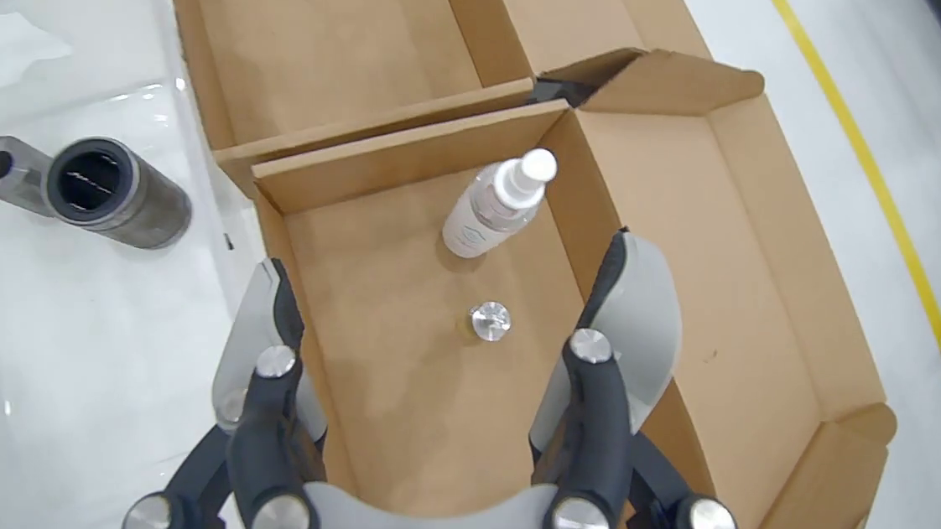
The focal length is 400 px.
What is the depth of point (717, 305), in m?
0.296
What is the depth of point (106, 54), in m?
0.257
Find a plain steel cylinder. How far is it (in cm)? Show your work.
Location: (99, 186)
Opposite edges: (104, 235), (134, 153)
Size in the image = sqrt((134 - 104)^2 + (235 - 153)^2) = 87 px
True size: about 5.0 cm
Depth = focal length * true size / size in the image = 400 * 5.0 / 87 = 23.0 cm
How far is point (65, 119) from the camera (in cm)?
28.1
